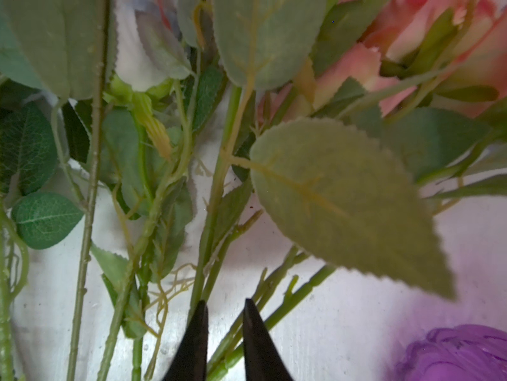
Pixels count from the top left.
[request] Could you tell me how far to the left or right the purple vase at pixel column 469, row 352 is from the fingers?
[reply] 13.2 centimeters to the right
[request] vertical distance from gripper axis to the purple vase at pixel column 469, row 352 (gripper frame)?
[reply] 3.4 centimeters down
